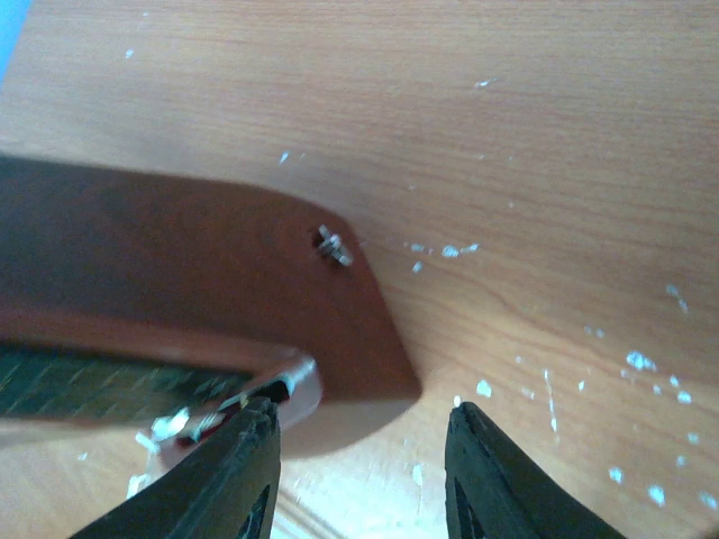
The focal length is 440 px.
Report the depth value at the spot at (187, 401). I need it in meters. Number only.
0.126

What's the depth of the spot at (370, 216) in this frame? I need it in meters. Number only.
0.218

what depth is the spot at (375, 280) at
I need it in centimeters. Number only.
20.7

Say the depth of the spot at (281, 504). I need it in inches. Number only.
8.4

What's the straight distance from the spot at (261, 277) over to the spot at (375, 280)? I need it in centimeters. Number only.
8.0

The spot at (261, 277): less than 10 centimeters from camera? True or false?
False.

